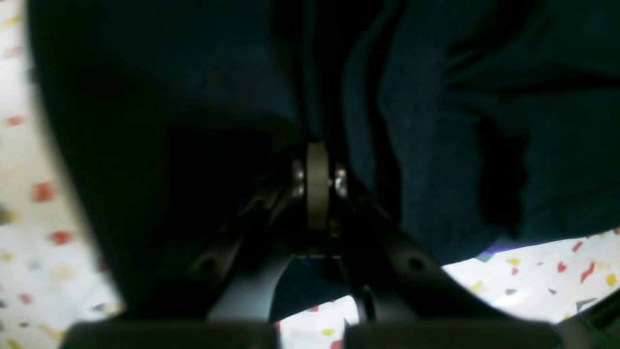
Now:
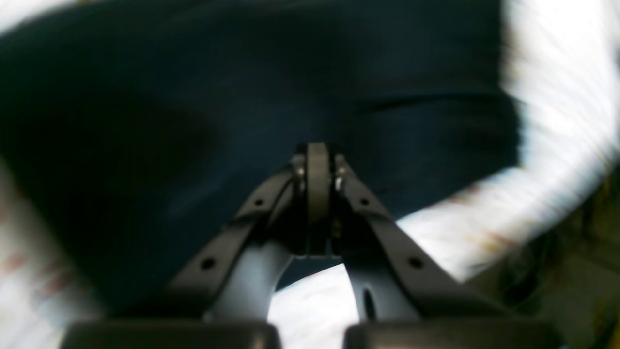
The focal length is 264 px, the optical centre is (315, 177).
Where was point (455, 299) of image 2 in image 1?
on the gripper
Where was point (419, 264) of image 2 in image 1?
on the gripper
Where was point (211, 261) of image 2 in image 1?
on the gripper
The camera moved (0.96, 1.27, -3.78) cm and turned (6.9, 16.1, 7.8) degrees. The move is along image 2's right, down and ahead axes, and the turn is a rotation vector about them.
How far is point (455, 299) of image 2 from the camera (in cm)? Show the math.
In image 1: it moves with the camera, so can't triangulate
Depth by eye ≈ 5.3 cm
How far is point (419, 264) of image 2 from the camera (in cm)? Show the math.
In image 1: it moves with the camera, so can't triangulate
Depth by eye ≈ 6.3 cm
